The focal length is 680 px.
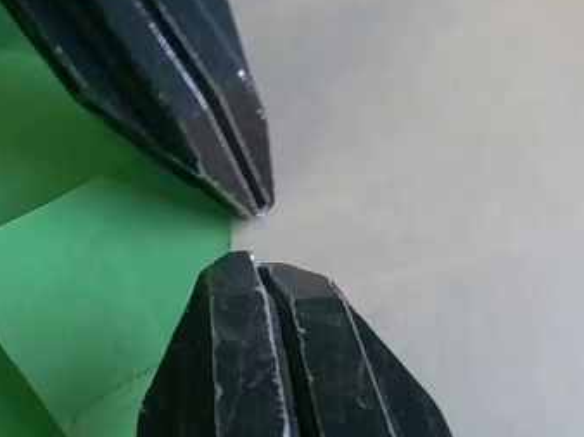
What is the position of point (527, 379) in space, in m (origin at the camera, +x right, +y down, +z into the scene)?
(0.045, 0.031, 0.136)

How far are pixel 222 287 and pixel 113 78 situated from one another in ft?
0.17

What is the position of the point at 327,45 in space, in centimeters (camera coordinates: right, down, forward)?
(0.8, -4.3, 16.8)

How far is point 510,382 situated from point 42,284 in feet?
0.29

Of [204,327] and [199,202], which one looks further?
[199,202]

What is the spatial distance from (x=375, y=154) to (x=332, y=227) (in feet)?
0.07

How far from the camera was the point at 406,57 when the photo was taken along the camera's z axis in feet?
0.57

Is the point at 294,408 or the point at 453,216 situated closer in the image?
the point at 294,408

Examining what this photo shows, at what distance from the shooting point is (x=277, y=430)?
6.3cm

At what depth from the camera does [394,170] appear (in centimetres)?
15.3

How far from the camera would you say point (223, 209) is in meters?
0.13

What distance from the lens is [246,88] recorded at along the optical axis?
12.2 cm

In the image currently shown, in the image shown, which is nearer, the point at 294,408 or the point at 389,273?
the point at 294,408

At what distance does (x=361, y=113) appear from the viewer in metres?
0.16

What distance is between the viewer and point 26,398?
0.10 meters

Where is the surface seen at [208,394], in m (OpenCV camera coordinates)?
(-0.008, 0.017, 0.065)

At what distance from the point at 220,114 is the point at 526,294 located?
75 millimetres

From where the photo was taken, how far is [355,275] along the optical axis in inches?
5.42

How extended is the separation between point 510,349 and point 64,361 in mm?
85

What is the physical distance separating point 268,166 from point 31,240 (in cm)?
4.6

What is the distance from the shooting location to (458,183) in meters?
0.16
